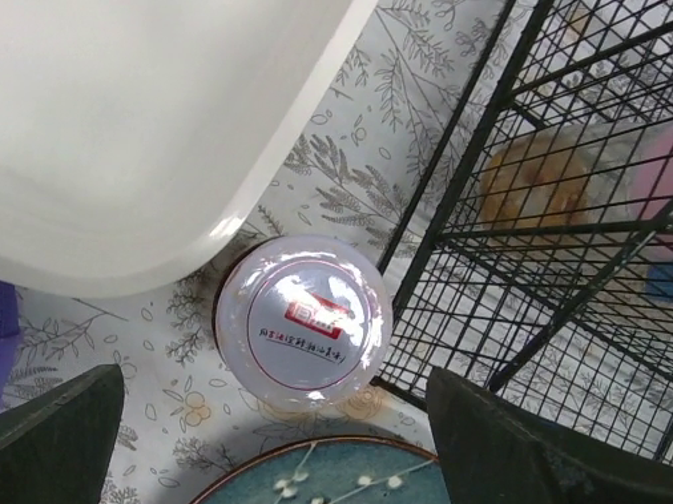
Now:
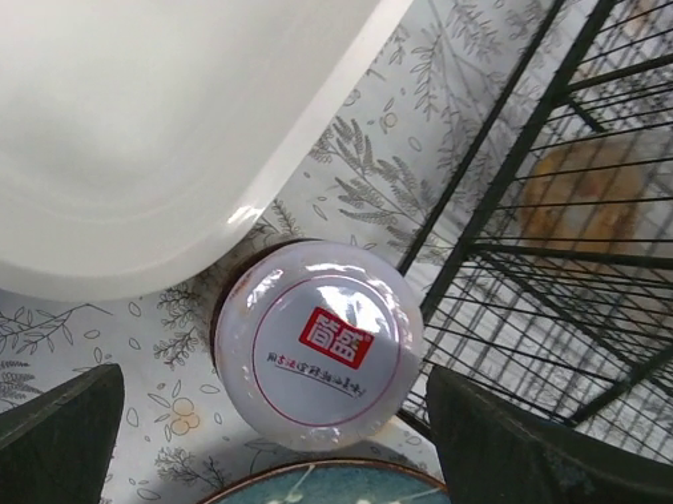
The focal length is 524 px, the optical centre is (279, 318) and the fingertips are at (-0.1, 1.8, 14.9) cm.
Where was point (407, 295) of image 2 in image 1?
[375, 275]
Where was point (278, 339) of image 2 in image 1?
[267, 317]
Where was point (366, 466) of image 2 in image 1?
[363, 442]
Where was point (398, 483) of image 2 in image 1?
[394, 457]
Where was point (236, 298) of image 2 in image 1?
[229, 286]
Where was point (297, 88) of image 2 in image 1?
[271, 112]
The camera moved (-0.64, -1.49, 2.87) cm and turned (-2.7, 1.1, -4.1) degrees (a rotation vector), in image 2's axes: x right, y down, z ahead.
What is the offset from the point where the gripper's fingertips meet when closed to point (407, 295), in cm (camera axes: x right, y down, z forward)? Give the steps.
In image 1: (375, 275)
Lens distortion: small
Corrected for the turn = (375, 275) rotated by (2.7, -1.1, 4.1) degrees = (369, 257)
Shift in x = 369 - 407 = -38 px
Pixels from centre = 369 - 279 = 90 px
Depth = (focal length × move right - pixels from centre × move ahead) / shift = (524 × (-0.64) - 90 × 2.87) / (-38) = (-335.36 - 258.3) / (-38) = -593.66 / (-38) = 15.6 cm
Right of the camera = (x - centre x) × depth / focal length = (407 - 279) × 15.6 / 524 = 3.8 cm
Down from the camera = (y - centre y) × depth / focal length = (295 - 318) × 15.6 / 524 = -0.7 cm
Offset = (right, down, depth) - fingertips = (3.8, -0.7, 15.6) - (-0.1, 1.8, 14.9) = (3.9, -2.5, 0.7) cm
Between the fingers? no
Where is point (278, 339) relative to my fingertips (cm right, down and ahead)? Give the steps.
In image 1: (267, 317)
Lens distortion: small
Corrected for the turn = (267, 317) rotated by (2.7, -1.1, 4.1) degrees = (258, 291)
Shift in y = 291 - 339 = -48 px
Pixels from centre = 291 - 318 = -27 px
Depth = (focal length × move down - pixels from centre × move ahead) / shift = (524 × (-1.49) - (-27) × 2.87) / (-48) = (-780.76 - (-77.49)) / (-48) = -703.27 / (-48) = 14.7 cm
Right of the camera = (x - centre x) × depth / focal length = (278 - 279) × 14.7 / 524 = 0.0 cm
Down from the camera = (y - centre y) × depth / focal length = (339 - 318) × 14.7 / 524 = 0.6 cm
Offset = (right, down, depth) - fingertips = (0.0, 0.6, 14.7) - (-0.1, 1.8, 14.9) = (0.1, -1.2, -0.2) cm
Between the fingers? maybe
